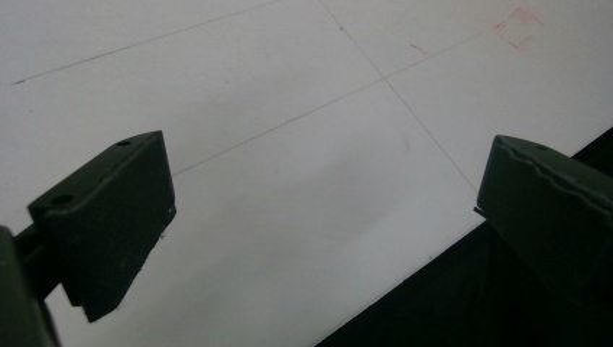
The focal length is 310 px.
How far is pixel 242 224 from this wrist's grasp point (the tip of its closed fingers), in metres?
0.070

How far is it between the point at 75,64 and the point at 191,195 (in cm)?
11.0

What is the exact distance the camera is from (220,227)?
0.156 m

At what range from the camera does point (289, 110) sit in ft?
0.623

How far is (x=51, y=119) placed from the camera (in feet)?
0.548

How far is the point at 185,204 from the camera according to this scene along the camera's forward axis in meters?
0.158

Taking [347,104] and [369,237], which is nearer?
[369,237]

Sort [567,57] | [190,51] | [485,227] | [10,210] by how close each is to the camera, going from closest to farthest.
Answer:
[10,210], [485,227], [190,51], [567,57]

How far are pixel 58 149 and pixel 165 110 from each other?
2.21 inches

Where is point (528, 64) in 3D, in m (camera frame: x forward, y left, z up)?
(0.237, -0.169, 0.083)

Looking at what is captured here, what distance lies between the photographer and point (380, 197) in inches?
6.90

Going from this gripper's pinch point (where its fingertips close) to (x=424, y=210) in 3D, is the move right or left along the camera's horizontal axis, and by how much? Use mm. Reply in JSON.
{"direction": "right", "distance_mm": 61}

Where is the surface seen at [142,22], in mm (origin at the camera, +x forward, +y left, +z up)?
(201, 106, 98)

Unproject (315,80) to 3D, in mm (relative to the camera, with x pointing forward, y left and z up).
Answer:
(202, -6, 60)

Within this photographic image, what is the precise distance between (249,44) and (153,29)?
0.201ft

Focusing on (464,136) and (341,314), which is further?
(464,136)

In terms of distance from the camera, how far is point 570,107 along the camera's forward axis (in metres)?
0.225

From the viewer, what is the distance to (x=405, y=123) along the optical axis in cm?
19.8

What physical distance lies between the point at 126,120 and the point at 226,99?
56 millimetres

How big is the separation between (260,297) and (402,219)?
0.085 meters

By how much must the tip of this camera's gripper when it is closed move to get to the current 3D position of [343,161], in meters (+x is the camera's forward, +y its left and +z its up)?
(0.073, -0.016, 0.003)

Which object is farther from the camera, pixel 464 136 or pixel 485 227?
pixel 464 136

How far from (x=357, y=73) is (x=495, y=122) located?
0.322 ft

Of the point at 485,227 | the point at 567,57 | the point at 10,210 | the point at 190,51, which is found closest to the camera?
the point at 10,210

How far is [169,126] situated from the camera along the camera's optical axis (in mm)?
175

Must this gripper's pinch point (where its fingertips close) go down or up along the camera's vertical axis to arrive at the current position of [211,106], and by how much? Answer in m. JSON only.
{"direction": "up", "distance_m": 0.035}

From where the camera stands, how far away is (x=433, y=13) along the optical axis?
0.243 m
